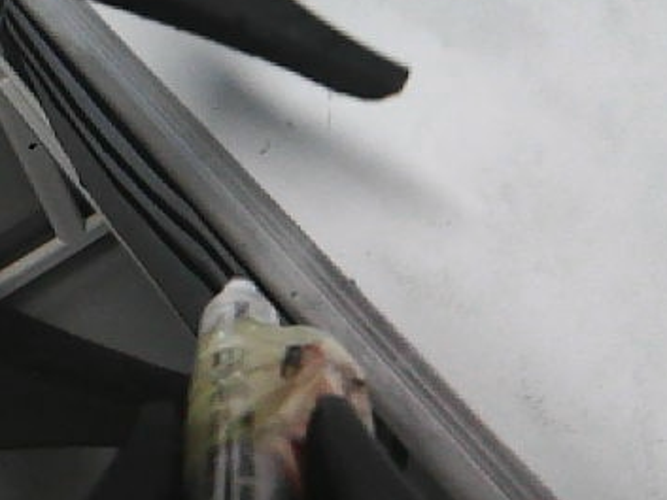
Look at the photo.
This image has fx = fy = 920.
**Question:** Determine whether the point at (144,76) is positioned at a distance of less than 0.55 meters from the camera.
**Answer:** Yes

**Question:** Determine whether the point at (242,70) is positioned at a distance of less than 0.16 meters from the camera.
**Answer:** No

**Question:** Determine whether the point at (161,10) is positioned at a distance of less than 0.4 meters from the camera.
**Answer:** Yes

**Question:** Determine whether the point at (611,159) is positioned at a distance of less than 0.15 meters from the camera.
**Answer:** No

